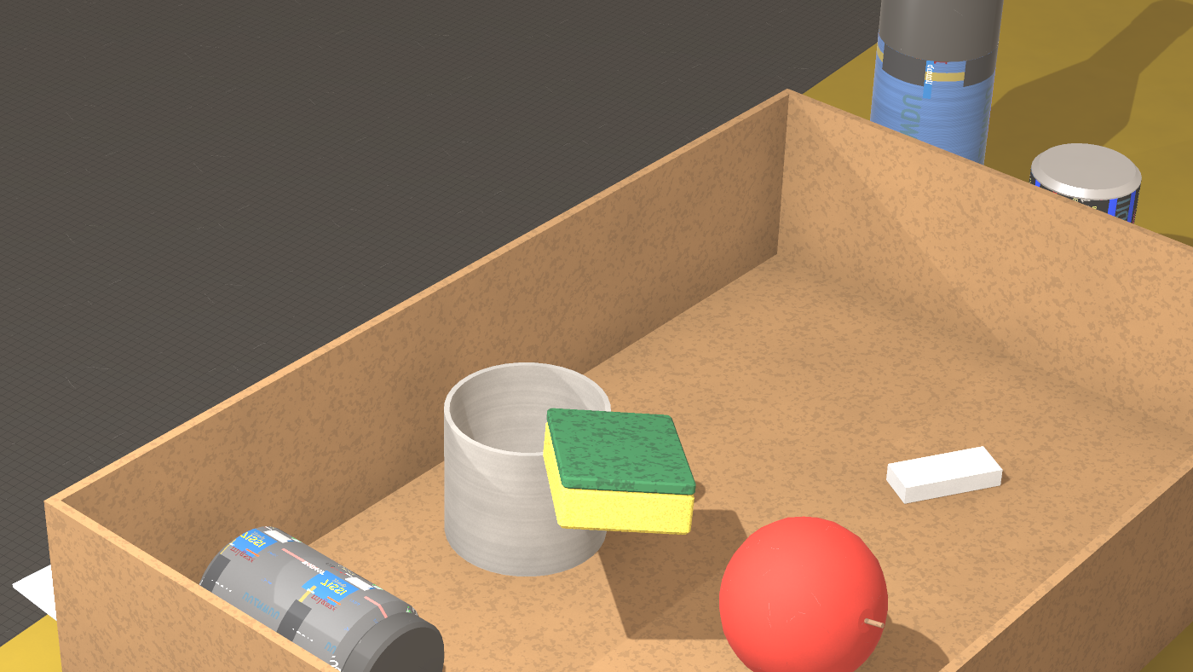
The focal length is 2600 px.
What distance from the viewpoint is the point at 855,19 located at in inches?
144.64

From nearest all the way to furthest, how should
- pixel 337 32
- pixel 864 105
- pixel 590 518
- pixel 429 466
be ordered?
pixel 590 518 → pixel 429 466 → pixel 864 105 → pixel 337 32

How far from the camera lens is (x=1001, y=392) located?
1569 millimetres

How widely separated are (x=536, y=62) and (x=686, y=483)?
230.9 cm

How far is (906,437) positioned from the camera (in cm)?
152.6

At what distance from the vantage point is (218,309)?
117.15 inches

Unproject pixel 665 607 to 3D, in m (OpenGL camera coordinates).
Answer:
(0.037, -0.145, -1.385)

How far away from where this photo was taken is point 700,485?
1.479m

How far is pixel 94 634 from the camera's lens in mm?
1273

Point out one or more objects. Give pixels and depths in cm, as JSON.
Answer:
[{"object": "sponge", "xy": [618, 472], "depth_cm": 127.4}]

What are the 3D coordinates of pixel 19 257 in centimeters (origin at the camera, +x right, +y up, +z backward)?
(-68.1, 9.3, -306.1)

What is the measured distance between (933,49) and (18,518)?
1.341 meters

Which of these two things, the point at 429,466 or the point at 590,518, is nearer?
the point at 590,518

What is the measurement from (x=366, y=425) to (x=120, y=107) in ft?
6.738

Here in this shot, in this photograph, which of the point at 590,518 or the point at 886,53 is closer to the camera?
the point at 590,518

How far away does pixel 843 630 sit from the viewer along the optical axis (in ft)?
4.075

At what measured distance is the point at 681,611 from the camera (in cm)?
138.2

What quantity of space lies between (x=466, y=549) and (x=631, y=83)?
2.129 metres
